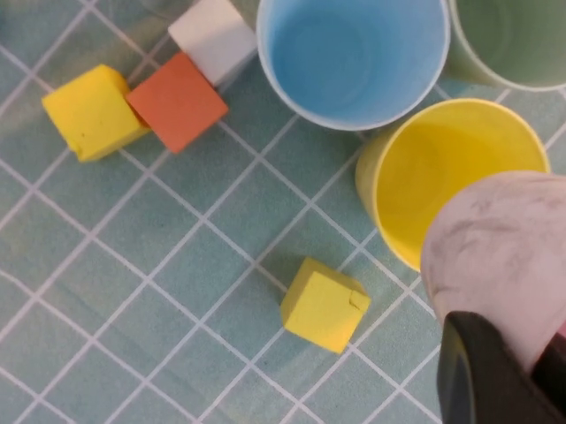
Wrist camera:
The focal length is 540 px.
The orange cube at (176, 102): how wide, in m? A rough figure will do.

0.04 meters.

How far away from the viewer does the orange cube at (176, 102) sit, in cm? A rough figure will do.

26 centimeters.

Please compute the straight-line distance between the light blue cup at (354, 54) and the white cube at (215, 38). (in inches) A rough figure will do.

3 inches.

